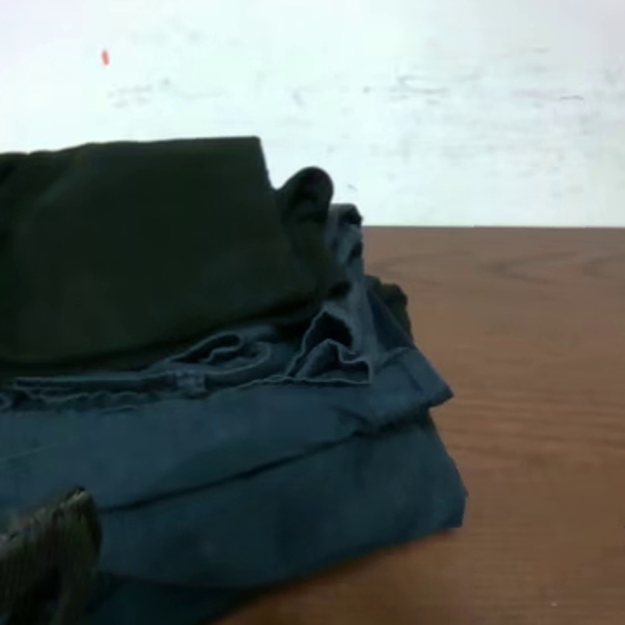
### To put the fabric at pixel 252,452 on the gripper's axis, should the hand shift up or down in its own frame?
Down

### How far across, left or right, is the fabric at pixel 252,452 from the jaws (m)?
Left 0.046 meters

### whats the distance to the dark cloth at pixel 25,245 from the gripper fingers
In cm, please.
~23.7 centimeters

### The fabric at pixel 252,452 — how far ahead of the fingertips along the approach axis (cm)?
~10.8 centimeters

